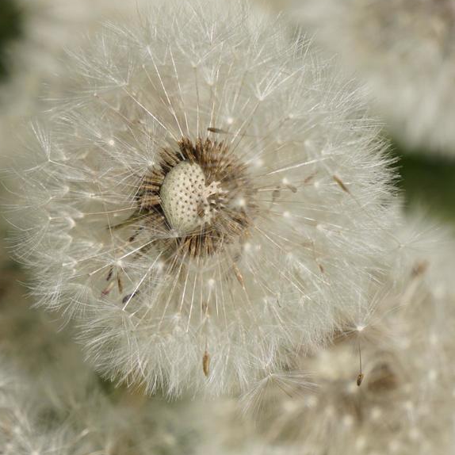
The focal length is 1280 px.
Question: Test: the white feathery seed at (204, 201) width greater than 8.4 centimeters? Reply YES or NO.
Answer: NO.

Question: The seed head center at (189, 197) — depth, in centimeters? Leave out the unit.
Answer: 14.1

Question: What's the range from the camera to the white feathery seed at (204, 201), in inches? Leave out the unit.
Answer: 5.6

